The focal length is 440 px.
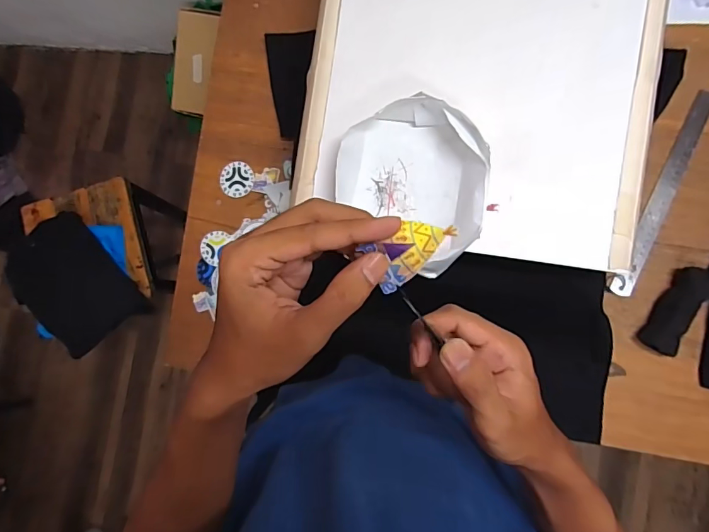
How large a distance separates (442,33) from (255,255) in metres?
0.448

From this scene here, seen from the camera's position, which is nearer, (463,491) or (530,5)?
(463,491)

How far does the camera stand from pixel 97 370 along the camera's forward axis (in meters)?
1.484

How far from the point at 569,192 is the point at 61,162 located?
172.9 cm

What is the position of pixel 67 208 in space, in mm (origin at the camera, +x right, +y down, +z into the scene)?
(-675, -136, 962)

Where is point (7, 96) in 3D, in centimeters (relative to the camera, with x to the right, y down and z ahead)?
(-135.9, -66.6, 157.9)

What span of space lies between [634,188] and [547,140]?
0.107 meters

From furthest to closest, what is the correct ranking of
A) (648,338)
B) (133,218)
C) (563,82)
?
(133,218), (648,338), (563,82)

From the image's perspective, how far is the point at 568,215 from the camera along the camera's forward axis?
52.6cm

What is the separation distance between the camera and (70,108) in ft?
5.191

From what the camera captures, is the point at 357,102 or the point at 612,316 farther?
the point at 612,316

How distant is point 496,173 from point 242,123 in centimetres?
41.4

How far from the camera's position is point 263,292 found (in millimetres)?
243

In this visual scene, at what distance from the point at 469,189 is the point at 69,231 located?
35.87 inches

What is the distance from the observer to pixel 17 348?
148.3 cm

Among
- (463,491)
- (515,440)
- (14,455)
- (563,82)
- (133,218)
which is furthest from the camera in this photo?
(14,455)

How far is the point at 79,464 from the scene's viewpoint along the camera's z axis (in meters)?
1.493

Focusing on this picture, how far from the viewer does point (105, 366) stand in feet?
4.836

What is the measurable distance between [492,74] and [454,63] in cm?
4.7

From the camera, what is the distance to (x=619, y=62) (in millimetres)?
531

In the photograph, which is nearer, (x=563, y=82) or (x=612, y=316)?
(x=563, y=82)

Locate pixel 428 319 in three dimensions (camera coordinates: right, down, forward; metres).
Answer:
(0.046, 0.035, 0.286)

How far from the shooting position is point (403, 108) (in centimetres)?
51.2
